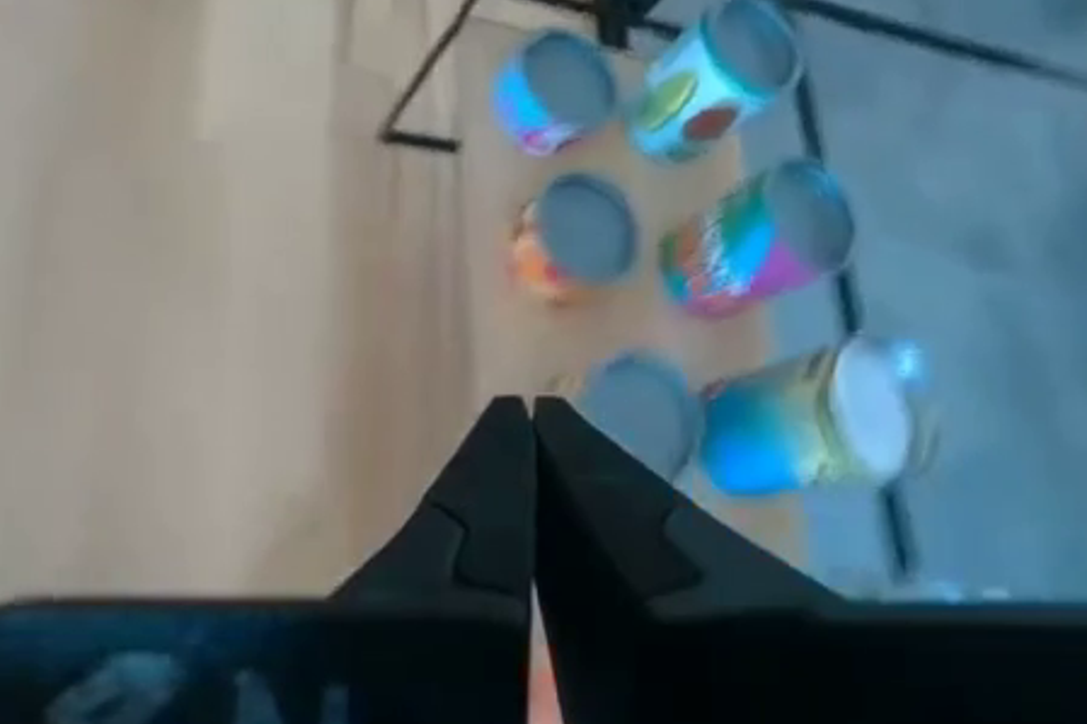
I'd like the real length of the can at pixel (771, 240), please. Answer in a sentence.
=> From one end to the other, the can at pixel (771, 240) is roughly 4.1 inches.
